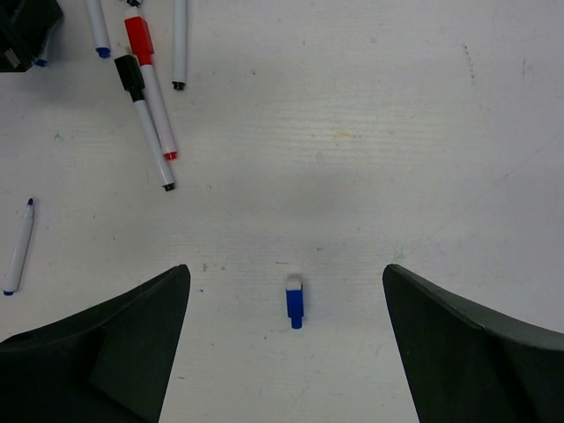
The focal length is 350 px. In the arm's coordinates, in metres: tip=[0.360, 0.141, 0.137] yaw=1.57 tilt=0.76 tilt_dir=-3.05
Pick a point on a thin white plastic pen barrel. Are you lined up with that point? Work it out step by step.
Thin white plastic pen barrel: pixel (104, 50)
Where the gripper would land if lowered vertically: (302, 219)
Error right in the image ≈ -0.149 m
Error up in the image ≈ 0.130 m
Image right, in the arm's axes = (cos(yaw), sin(yaw)) = (cos(1.57), sin(1.57)) = (0.001, 1.000)
Image up, in the arm's axes = (-sin(yaw), cos(yaw)) = (-1.000, 0.001)
Move = error right × image right + error up × image up = -0.149 × (0.001, 1.000) + 0.130 × (-1.000, 0.001) = (-0.130, -0.149) m
Goal = tip + move = (0.360, 0.141) + (-0.130, -0.149) = (0.230, -0.008) m
Length of the move = √((-0.130)² + (-0.149)²) = 0.198 m
Lined up (within 0.02 m)? 0.198 ≥ 0.02, so no
